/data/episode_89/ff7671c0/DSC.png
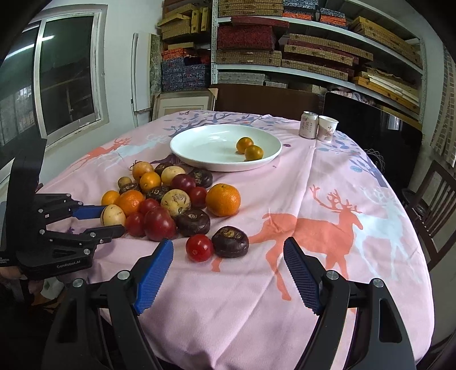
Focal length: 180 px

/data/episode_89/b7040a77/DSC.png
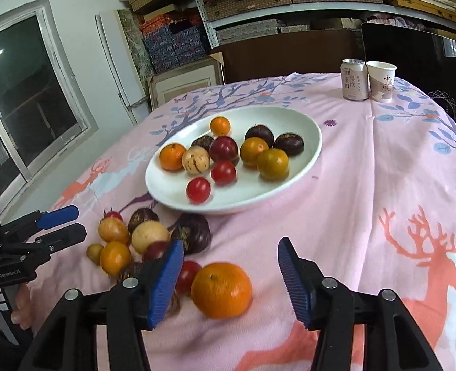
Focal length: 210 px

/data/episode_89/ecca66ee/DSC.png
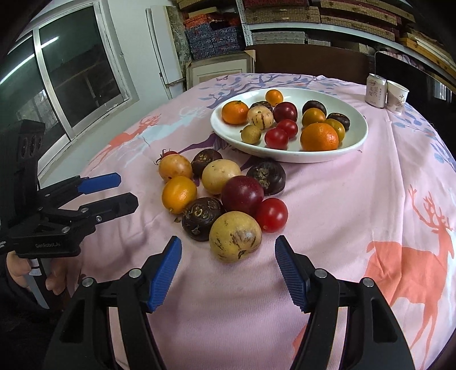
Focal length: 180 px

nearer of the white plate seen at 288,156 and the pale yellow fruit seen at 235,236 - the pale yellow fruit
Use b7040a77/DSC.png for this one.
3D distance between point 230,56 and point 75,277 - 135.0 centimeters
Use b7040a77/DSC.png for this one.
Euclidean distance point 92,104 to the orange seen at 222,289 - 151.3 centimeters
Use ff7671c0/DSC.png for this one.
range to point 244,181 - 31.4 centimeters
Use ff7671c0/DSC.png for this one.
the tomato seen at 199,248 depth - 16.8 centimeters
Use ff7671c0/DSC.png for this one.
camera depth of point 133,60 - 105.7 centimeters
